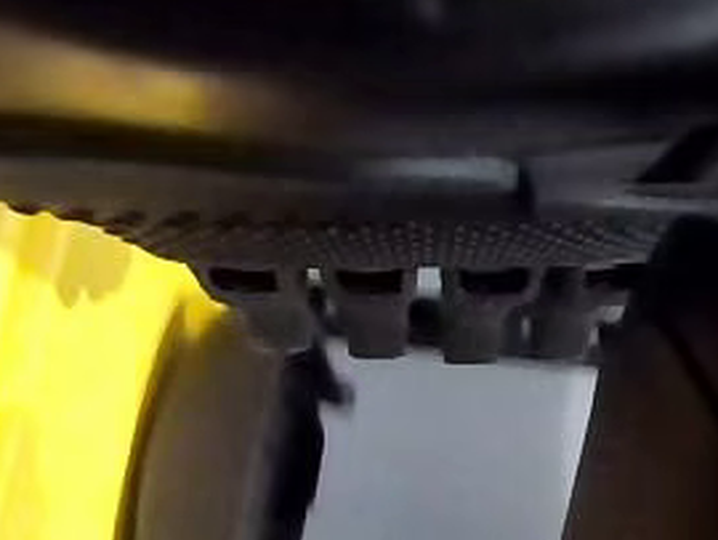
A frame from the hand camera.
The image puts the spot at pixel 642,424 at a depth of 0.056 metres.
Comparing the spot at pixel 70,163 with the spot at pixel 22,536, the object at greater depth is the spot at pixel 22,536.
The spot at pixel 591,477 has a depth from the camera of 0.063 metres.
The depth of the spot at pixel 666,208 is 0.062 metres.
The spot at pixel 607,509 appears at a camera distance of 0.059 metres.
